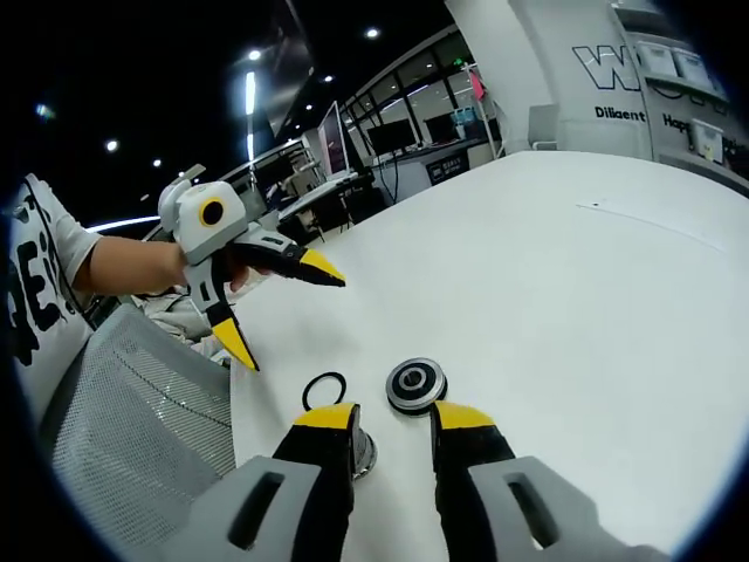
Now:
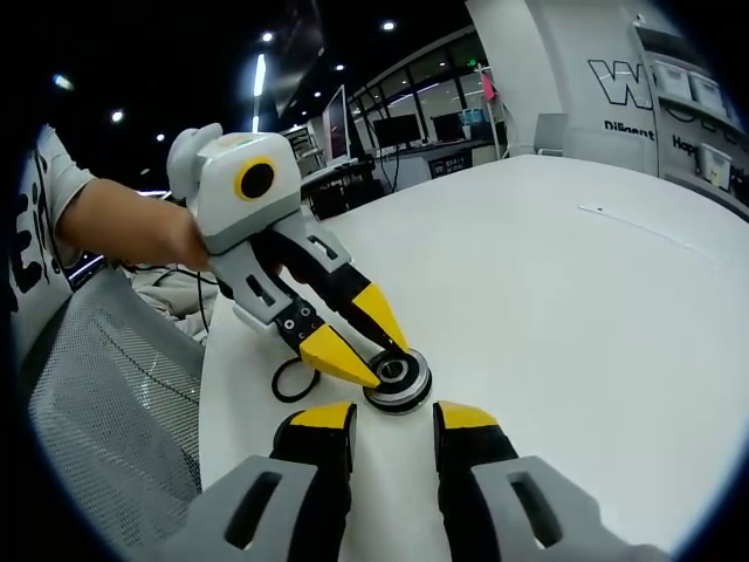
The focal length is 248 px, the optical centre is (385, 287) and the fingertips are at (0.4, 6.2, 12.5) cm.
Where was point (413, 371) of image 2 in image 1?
[431, 379]
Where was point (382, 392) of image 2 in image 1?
[403, 399]
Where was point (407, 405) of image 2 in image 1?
[425, 409]
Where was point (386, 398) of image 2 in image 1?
[407, 403]
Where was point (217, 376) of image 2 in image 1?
[247, 394]
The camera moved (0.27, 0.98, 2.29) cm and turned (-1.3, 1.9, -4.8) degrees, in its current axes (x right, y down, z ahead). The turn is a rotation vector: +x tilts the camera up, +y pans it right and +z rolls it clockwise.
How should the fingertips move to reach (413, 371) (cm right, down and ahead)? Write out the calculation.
Match in image 1: (431, 379)
Lens distortion: small
With the camera's turn undone = (431, 379) rotated by (1.3, -1.9, 4.8) degrees = (415, 375)
Shift in y = 375 − 371 = 4 px, too small to triangulate
Depth ≈ 14.0 cm
Right of the camera ≈ 1.7 cm
Down from the camera ≈ 5.0 cm
From the fingertips = (right, down, depth) − fingertips = (1.7, 5.0, 14.0) − (0.4, 6.2, 12.5) = (1.3, -1.2, 1.5) cm
If I closed now, would that point be between the fingertips? maybe
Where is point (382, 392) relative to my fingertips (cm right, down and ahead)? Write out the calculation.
Match in image 1: (403, 399)
Lens distortion: small
With the camera's turn undone = (403, 399) rotated by (1.3, -1.9, 4.8) degrees = (386, 393)
Shift in x = 386 − 382 = 4 px, too small to triangulate
Depth ≈ 13.5 cm
Right of the camera ≈ -0.2 cm
Down from the camera ≈ 6.1 cm
From the fingertips = (right, down, depth) − fingertips = (-0.2, 6.1, 13.5) − (0.4, 6.2, 12.5) = (-0.6, -0.1, 1.0) cm
If I closed now, would that point be between the fingertips? maybe
